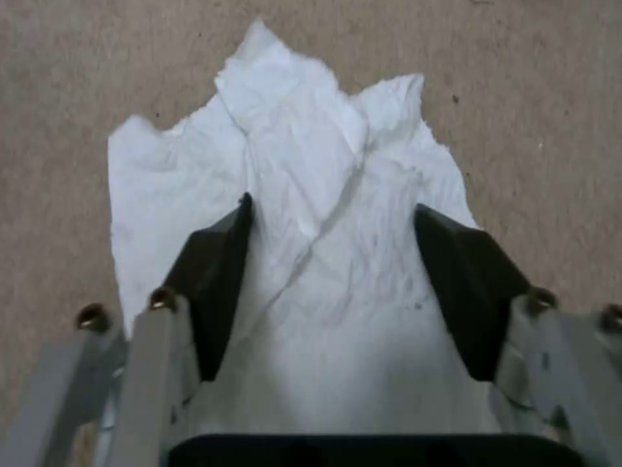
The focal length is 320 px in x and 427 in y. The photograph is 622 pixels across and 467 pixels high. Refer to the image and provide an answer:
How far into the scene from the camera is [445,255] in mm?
104

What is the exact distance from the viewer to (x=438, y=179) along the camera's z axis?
0.440 feet

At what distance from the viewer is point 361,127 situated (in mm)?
127

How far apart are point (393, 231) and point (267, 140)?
0.189ft

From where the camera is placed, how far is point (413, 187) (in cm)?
13.0

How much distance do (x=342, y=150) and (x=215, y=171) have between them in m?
0.052

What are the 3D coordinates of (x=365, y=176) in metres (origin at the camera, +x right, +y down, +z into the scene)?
(0.022, -0.017, 0.130)

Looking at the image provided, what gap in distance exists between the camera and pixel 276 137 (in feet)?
0.423

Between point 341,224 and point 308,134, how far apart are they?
31 mm

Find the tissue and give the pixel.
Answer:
[304,214]

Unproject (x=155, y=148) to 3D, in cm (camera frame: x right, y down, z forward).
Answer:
(-6.5, -2.7, 13.2)

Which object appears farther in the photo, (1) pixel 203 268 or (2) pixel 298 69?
(2) pixel 298 69

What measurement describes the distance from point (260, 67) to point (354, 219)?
0.066 m

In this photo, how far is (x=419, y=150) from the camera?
13.6 centimetres

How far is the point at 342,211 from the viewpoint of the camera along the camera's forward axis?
0.126m

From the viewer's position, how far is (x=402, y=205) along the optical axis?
12.8cm
